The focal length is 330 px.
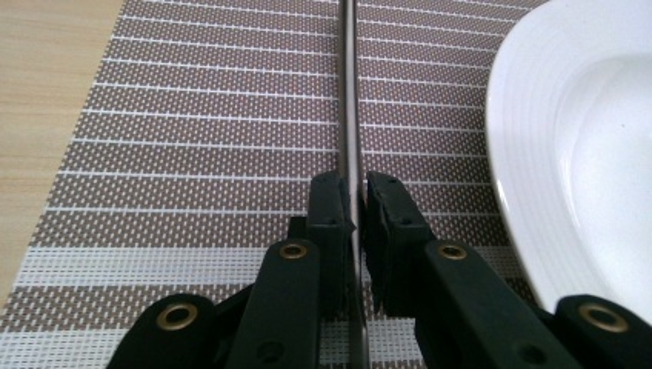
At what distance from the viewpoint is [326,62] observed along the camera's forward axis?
0.15m

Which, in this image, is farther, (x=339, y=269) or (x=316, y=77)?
(x=316, y=77)

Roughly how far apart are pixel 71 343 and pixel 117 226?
1.29 inches

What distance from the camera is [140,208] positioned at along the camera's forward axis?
0.11 meters

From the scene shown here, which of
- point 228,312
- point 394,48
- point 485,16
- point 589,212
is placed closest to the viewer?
point 228,312

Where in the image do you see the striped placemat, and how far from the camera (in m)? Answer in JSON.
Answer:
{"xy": [191, 116], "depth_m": 0.125}

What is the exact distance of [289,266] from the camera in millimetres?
63

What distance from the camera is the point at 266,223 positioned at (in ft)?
0.36

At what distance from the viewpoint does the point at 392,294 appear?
7.7cm

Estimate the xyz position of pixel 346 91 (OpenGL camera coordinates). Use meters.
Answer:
(0.008, 0.035, -0.126)

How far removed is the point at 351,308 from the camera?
0.288ft

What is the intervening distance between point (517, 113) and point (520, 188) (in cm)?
2.8

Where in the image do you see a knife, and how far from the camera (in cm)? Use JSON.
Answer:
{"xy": [349, 100], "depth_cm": 12.5}

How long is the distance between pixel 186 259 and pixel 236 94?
0.07 metres

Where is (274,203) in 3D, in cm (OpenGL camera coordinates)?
(-1.8, -0.6, -11.3)

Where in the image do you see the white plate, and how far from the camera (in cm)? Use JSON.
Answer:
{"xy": [585, 139], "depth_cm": 13.4}

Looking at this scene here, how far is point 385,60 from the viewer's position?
0.504 ft

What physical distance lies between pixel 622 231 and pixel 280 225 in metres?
0.12

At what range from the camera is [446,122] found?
0.465ft

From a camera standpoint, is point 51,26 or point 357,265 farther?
point 51,26
